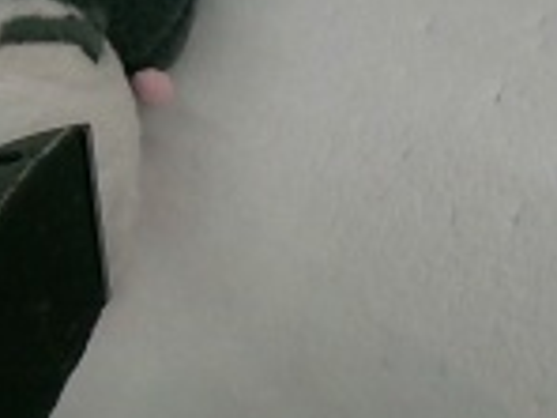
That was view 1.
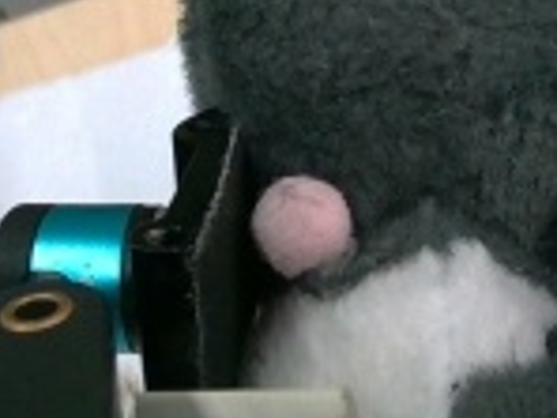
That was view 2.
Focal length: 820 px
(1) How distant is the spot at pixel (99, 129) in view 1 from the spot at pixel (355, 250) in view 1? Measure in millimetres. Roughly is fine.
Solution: Around 61 mm.
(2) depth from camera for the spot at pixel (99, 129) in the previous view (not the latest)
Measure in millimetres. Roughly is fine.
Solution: Around 147 mm.
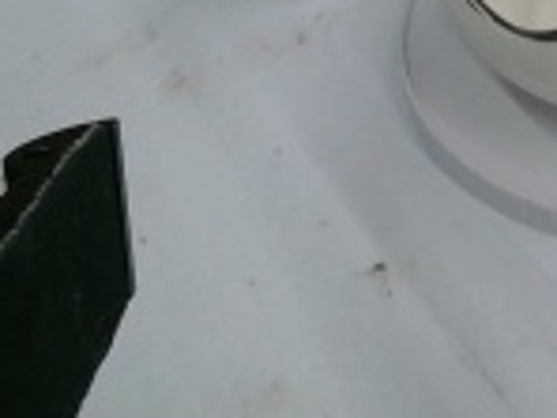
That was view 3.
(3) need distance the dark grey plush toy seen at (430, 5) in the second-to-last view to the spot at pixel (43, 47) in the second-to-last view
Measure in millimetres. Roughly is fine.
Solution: Around 417 mm.
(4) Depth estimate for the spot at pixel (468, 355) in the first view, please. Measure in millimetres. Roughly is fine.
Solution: Around 162 mm.
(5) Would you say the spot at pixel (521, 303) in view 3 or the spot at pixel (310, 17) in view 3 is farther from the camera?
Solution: The spot at pixel (310, 17) in view 3.
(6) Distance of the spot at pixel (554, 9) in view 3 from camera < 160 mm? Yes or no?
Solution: No.
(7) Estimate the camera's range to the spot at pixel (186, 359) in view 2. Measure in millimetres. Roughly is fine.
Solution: Around 73 mm.
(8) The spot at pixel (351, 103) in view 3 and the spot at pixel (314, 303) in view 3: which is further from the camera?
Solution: The spot at pixel (351, 103) in view 3.
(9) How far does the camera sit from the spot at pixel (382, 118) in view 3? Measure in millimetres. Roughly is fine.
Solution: Around 301 mm.
